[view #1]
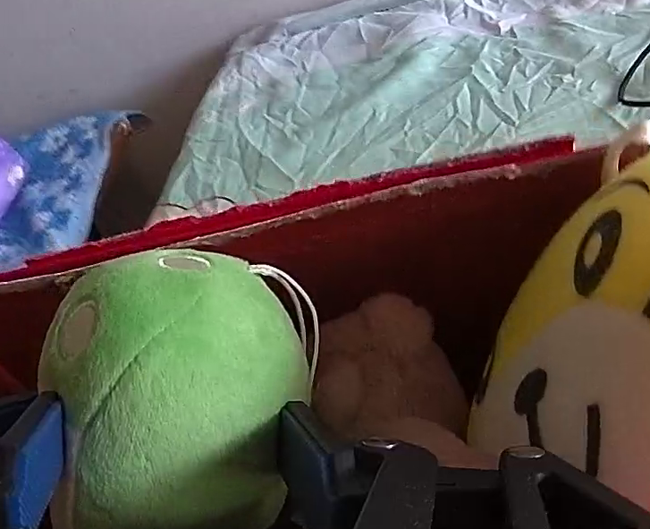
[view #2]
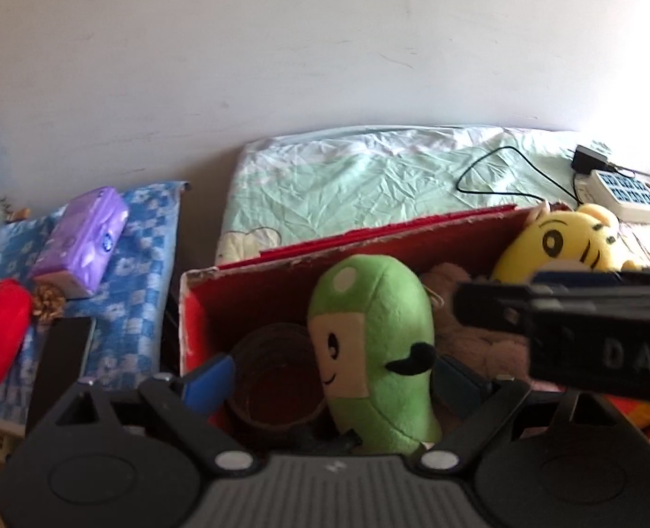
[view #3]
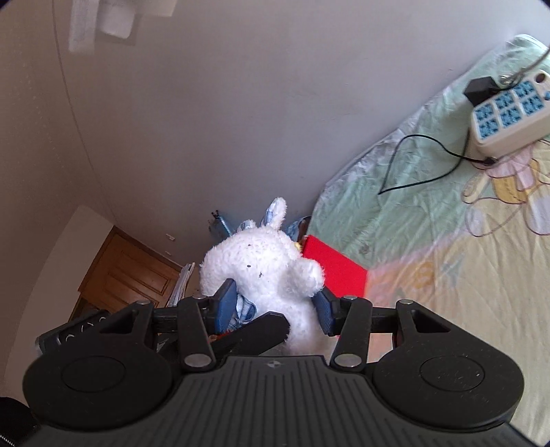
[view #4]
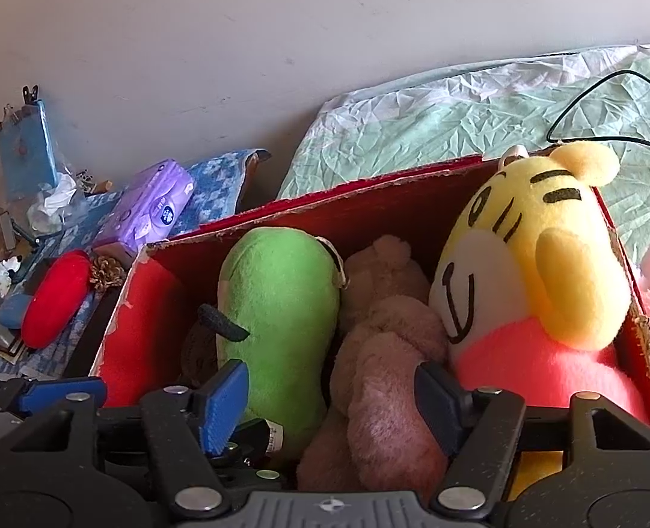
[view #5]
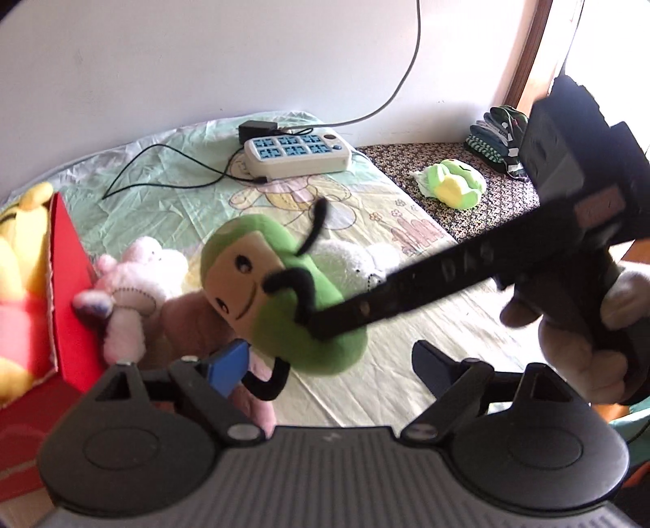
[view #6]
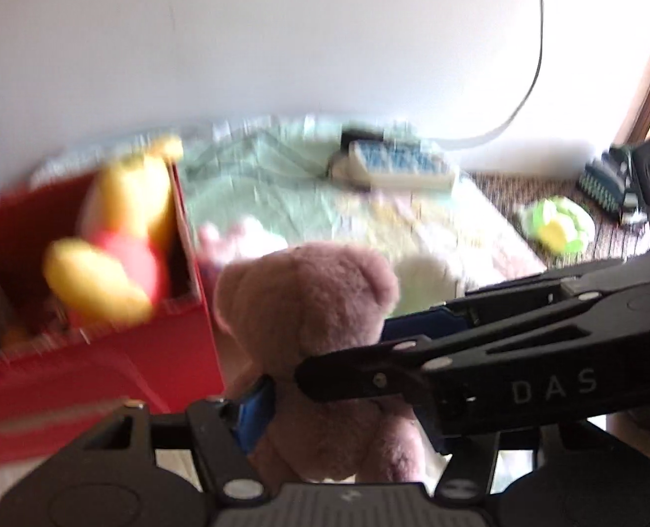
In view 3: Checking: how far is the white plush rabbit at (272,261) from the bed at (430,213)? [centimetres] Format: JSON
{"result_cm": 30.8}

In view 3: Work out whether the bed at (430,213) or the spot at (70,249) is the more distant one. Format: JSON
{"result": "spot at (70,249)"}

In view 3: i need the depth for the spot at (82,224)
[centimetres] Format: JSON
{"result_cm": 236.7}

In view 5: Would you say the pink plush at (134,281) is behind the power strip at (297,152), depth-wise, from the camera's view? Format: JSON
{"result": false}

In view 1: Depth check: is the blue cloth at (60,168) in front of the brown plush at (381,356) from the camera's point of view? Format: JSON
{"result": false}

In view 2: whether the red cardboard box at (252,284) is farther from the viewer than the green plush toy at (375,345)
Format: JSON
{"result": true}

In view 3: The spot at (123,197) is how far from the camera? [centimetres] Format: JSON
{"result_cm": 166.5}

